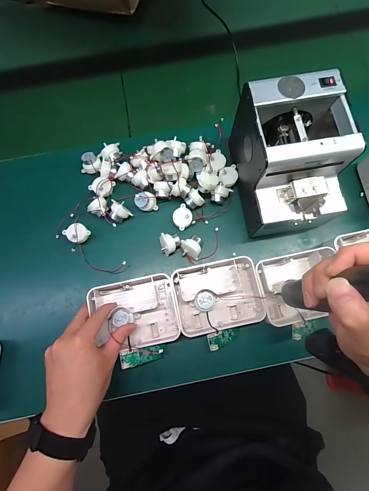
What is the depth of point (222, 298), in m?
0.374
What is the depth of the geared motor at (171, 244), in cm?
42.3
